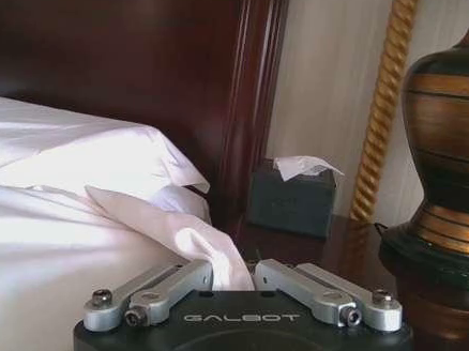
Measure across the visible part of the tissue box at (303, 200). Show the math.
Real size ≈ 11.3 cm
Opposite edges: (251, 191), (332, 205)
Size in pixels = √((332 - 251)² + (205 - 191)²) = 82 px
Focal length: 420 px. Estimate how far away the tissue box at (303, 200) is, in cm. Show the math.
Distance = focal length · real size / size in pixels = 420 · 11.3 / 82 = 57.9 cm
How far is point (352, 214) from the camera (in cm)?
79.9
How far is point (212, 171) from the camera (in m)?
0.872
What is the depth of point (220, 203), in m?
0.861
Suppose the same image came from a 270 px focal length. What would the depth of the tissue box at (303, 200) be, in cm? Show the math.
Distance = focal length · real size / size in pixels = 270 · 11.3 / 82 = 37.2 cm
